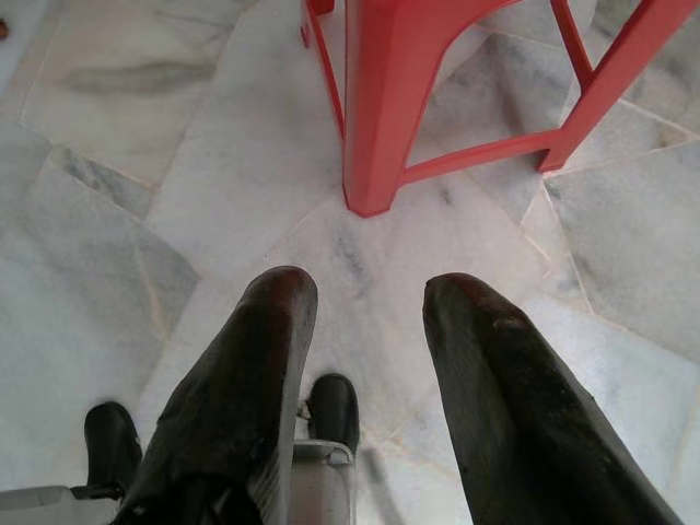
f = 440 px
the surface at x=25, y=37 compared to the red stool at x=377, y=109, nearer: The red stool at x=377, y=109
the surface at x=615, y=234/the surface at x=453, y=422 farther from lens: The surface at x=615, y=234
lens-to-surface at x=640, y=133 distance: 0.684 metres
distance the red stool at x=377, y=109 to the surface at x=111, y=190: 0.529 metres
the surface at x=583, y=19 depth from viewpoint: 0.709 metres
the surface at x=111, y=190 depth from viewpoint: 0.709 metres
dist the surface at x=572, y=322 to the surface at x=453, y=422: 0.653 metres
